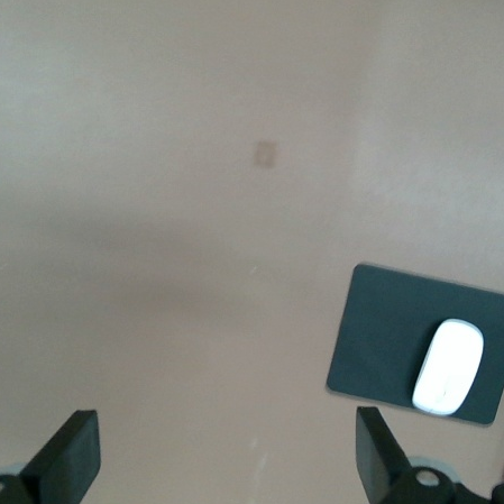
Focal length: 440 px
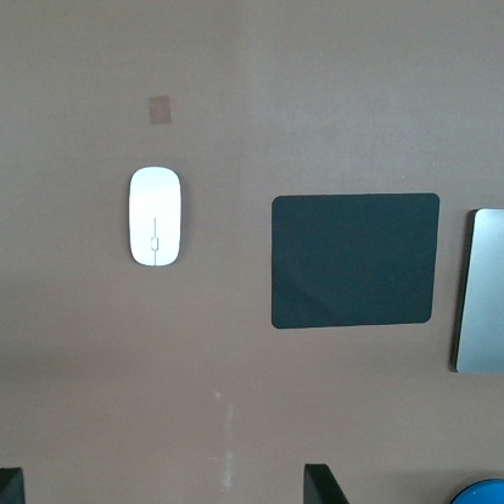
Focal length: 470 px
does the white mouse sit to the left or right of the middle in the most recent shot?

left

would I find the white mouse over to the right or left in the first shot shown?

right

